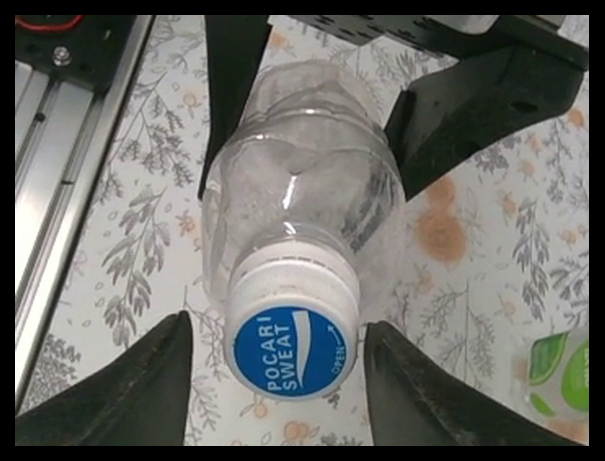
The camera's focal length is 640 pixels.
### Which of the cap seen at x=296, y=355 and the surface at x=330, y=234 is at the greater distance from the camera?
The surface at x=330, y=234

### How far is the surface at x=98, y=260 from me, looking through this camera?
Roughly 400mm

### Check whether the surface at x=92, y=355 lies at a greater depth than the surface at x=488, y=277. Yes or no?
No

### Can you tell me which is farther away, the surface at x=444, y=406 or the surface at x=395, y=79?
The surface at x=395, y=79

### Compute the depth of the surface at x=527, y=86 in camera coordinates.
Roughly 172mm

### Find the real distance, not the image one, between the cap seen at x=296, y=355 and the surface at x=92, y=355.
Roughly 274mm

